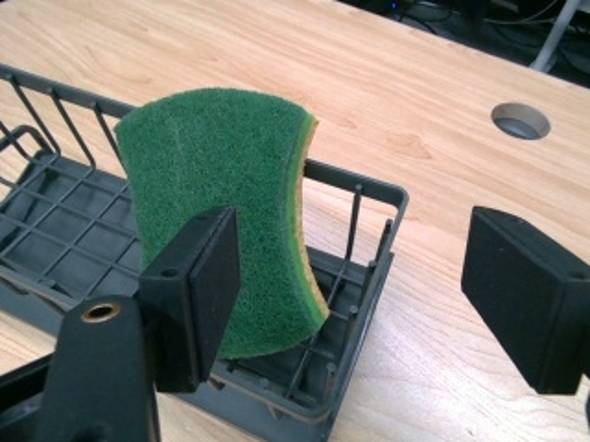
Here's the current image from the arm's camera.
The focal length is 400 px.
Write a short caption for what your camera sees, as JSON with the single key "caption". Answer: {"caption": "A green scouring sponge standing in a dark wire basket on a wooden table, with black gripper fingers in the foreground"}
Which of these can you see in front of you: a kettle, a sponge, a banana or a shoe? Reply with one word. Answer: Sponge
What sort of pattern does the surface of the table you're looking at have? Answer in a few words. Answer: Light wood grain
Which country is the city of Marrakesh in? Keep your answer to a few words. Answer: Morocco
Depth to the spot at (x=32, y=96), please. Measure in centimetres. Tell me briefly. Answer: 37 centimetres or so.
